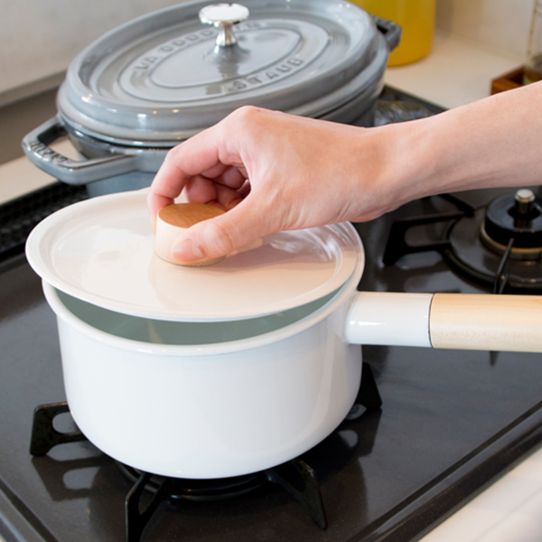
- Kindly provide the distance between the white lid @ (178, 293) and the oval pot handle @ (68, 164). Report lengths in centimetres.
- 17.8 cm
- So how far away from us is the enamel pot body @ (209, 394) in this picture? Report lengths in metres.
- 0.489 m
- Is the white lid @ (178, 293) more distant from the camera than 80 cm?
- no
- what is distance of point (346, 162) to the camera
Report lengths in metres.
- 0.544 m
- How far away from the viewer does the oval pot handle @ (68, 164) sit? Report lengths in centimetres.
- 63.3 cm
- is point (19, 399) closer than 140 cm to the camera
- yes
